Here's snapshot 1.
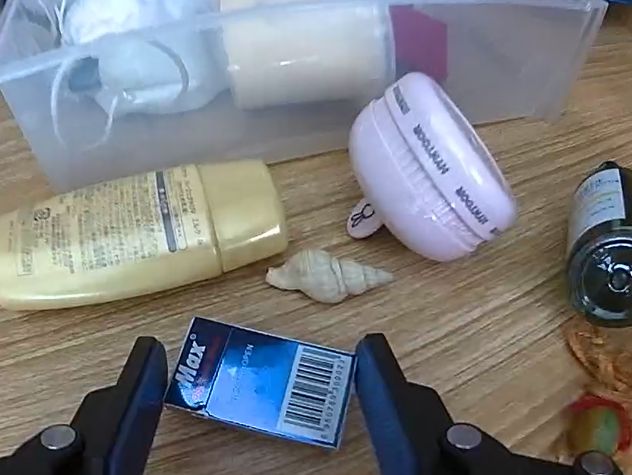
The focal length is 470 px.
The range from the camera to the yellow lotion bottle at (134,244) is 142 mm.
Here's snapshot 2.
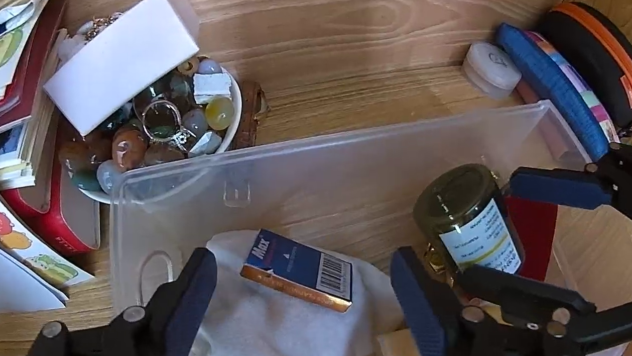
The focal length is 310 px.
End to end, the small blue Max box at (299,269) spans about 46 mm.
